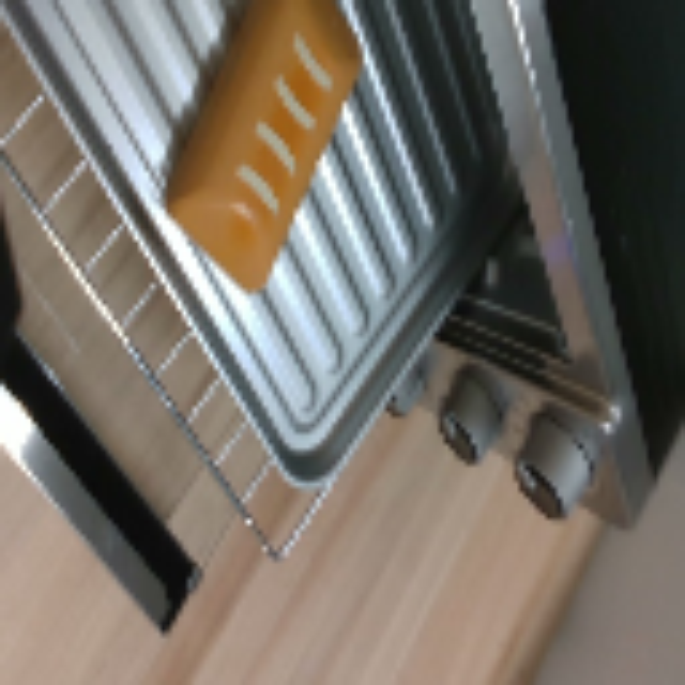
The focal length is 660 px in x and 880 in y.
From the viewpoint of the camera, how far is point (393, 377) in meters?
0.355

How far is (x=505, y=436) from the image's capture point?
0.376 meters

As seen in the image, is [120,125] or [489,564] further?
[489,564]

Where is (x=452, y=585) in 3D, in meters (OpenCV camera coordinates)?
(0.089, 0.150, 0.544)

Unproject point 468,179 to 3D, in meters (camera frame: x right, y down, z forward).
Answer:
(0.070, -0.068, 0.371)

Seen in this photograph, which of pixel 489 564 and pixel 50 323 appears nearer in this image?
pixel 50 323

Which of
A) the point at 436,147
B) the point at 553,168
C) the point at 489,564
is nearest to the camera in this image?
the point at 553,168

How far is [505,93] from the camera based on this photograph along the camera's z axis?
0.251 meters

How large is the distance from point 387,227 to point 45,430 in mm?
186

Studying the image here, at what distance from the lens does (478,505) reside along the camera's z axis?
55.4 cm

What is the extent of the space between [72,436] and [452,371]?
0.680 feet

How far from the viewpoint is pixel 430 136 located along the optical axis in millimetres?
355

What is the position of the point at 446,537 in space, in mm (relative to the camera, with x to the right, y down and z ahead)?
(83, 119, 535)

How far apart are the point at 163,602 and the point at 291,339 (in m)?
0.136

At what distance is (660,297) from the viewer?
1.009ft

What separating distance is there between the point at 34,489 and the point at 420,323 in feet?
0.684

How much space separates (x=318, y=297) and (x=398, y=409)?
12.1 centimetres

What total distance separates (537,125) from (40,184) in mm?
217

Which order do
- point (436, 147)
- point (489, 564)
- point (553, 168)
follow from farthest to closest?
point (489, 564)
point (436, 147)
point (553, 168)

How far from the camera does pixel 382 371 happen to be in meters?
0.357

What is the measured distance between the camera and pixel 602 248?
0.907 feet

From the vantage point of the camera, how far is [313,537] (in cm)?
45.5

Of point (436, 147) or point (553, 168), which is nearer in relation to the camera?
point (553, 168)
